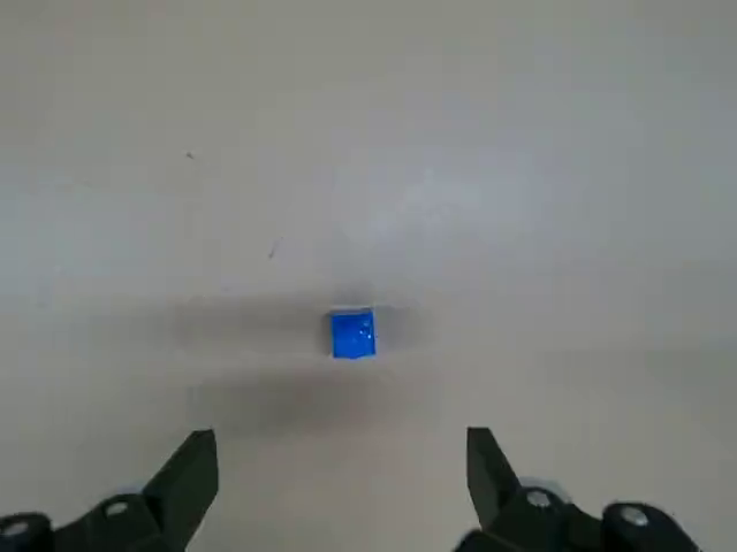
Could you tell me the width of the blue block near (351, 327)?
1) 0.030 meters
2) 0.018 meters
1
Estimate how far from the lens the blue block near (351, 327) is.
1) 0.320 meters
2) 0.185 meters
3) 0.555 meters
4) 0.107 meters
1
